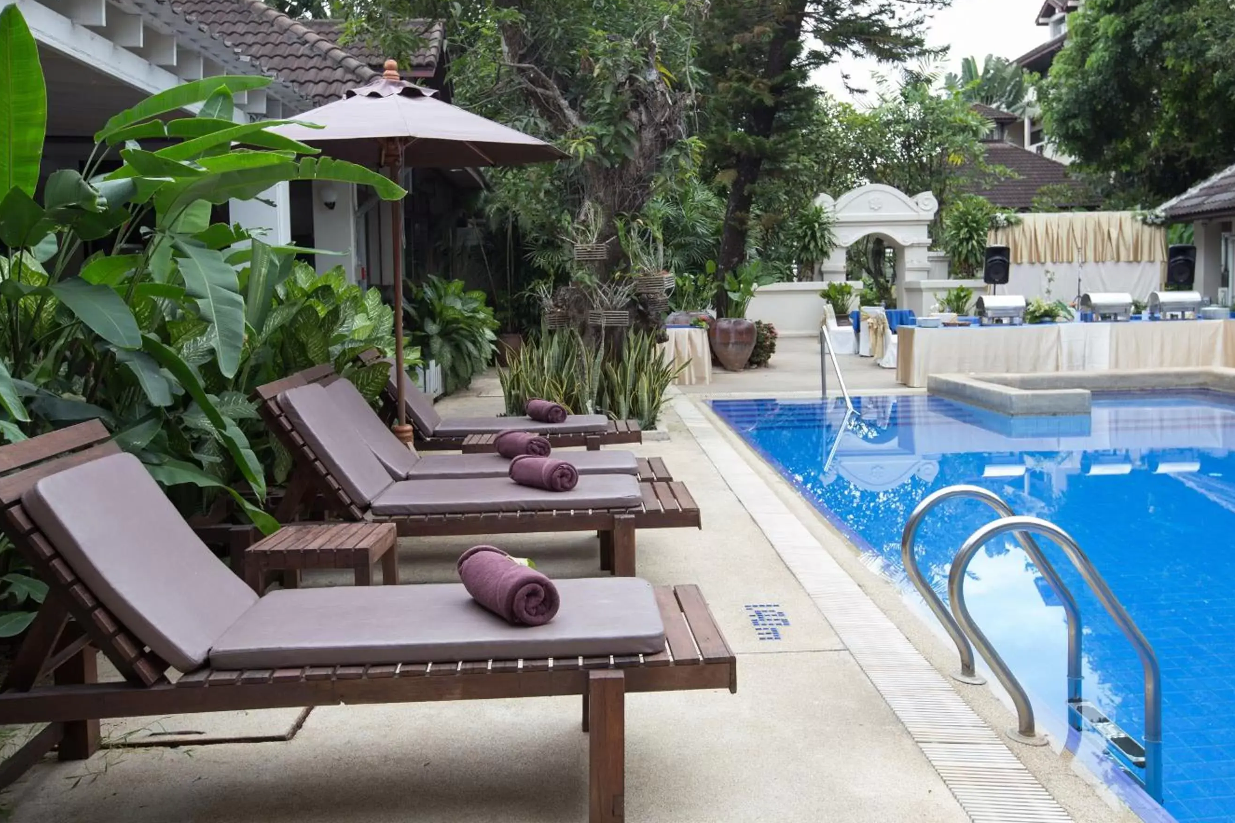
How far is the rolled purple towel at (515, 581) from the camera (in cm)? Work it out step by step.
Endpoints: (458, 558), (555, 615)
Actual size ~ 28.8 cm
Apparent size = sqrt((555 - 458)**2 + (615 - 558)**2) = 113 px
Focal length ~ 1080 px
Distance = focal length * actual size / apparent size = 1080 * 28.8 / 113 = 275.3 cm
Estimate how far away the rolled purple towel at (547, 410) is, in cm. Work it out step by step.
Endpoints: (525, 407), (567, 417)
Actual size ~ 27.3 cm
Apparent size = sqrt((567 - 525)**2 + (417 - 407)**2) = 43 px
Distance = focal length * actual size / apparent size = 1080 * 27.3 / 43 = 685.7 cm
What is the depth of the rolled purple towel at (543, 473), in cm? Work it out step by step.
Endpoints: (509, 465), (578, 480)
Actual size ~ 30.6 cm
Apparent size = sqrt((578 - 509)**2 + (480 - 465)**2) = 71 px
Distance = focal length * actual size / apparent size = 1080 * 30.6 / 71 = 465.5 cm
